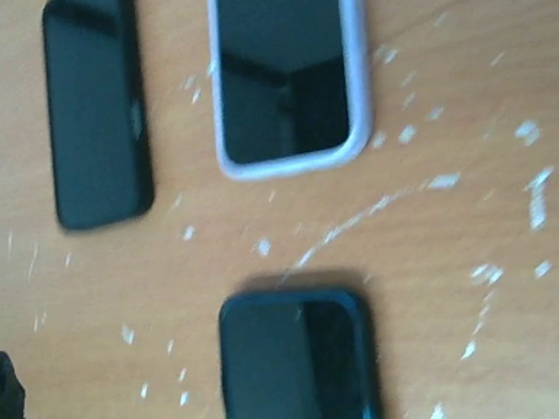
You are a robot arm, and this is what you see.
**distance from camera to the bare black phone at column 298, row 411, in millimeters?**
238 millimeters

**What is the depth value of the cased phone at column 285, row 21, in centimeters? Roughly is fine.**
25 centimeters

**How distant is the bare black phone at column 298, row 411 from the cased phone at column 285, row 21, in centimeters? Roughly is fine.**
17 centimeters

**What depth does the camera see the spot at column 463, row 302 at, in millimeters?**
211 millimeters

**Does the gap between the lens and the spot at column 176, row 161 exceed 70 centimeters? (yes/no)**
no

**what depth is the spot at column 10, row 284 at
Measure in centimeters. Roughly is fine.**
39 centimeters

